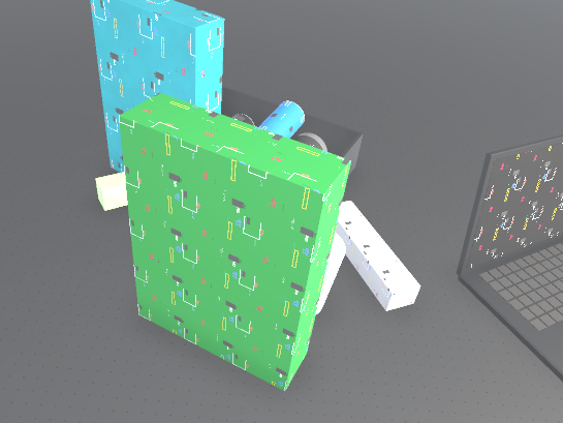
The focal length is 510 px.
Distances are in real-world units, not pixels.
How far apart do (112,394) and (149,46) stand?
0.44 meters

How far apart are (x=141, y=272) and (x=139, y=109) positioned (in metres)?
0.20

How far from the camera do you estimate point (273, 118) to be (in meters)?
0.87

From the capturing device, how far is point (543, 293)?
2.433 feet

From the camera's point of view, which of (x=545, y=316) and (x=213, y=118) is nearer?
(x=213, y=118)

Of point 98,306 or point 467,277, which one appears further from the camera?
point 467,277

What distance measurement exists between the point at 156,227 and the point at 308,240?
0.18m

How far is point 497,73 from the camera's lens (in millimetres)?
1419

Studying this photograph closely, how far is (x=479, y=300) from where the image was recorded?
730mm

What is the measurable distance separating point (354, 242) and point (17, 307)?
1.505 ft

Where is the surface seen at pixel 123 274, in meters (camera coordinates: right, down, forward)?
(-0.217, 0.087, 0.698)

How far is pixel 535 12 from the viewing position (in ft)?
6.38

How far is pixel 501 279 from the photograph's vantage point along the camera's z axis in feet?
2.47

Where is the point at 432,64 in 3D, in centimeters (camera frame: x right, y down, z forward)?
(41.9, -40.8, 142.1)

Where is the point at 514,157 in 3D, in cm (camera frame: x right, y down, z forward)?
(31.1, -7.2, 68.2)

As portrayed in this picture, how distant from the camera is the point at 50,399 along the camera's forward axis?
548mm

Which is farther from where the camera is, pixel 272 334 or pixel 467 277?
pixel 467 277

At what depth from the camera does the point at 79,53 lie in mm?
1234

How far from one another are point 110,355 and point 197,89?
1.163 feet

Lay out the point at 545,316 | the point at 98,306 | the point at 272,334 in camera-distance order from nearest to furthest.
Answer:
the point at 272,334 < the point at 98,306 < the point at 545,316

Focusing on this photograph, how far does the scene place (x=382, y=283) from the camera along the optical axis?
0.69 meters

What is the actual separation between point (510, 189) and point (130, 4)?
57.4 cm

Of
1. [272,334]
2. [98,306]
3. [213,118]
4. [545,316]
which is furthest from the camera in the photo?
[545,316]
